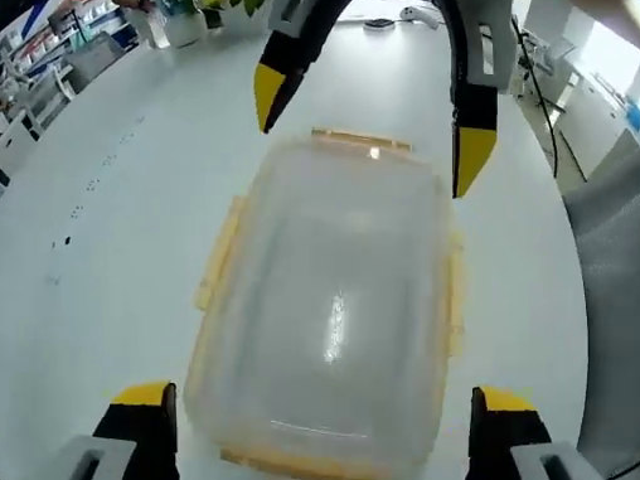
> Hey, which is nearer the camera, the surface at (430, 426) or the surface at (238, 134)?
The surface at (430, 426).
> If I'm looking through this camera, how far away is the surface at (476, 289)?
184 mm.
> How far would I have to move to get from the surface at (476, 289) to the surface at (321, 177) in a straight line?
165 mm.
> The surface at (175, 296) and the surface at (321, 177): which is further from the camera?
The surface at (321, 177).
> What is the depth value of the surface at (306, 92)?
317 mm.
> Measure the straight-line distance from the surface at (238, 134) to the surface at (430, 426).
326 mm.
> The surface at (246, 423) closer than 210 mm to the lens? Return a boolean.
True
